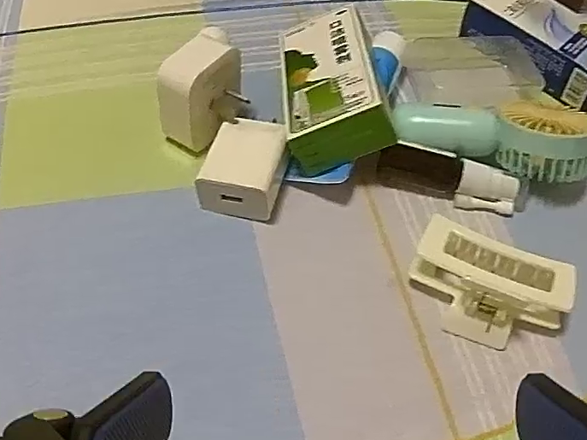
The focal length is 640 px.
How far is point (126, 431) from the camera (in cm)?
11.2
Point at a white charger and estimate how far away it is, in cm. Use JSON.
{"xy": [197, 79], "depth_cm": 33.6}
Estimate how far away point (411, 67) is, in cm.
44.8
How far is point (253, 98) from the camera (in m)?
0.41
